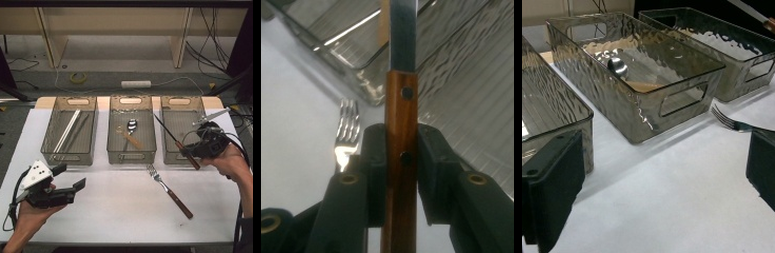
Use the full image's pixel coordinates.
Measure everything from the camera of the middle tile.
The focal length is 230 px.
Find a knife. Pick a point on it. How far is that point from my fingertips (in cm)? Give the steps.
Where the fingertips would meet: at (397, 139), depth ≈ 11.2 cm
Knife: at (401, 99), depth ≈ 8.1 cm
Ahead = object depth - fingertip depth = 8.1 - 11.2 = -3.1 cm
Right of the fingertips ≈ -0.1 cm
Down from the fingertips ≈ -1.6 cm
Straight-line distance = √(ahead² + right² + down²) = √((-3.1)² + (-0.1)² + (-1.6)²) = 3.5 cm
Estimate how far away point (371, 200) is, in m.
0.070
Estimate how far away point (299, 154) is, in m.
0.239
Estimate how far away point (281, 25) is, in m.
0.304
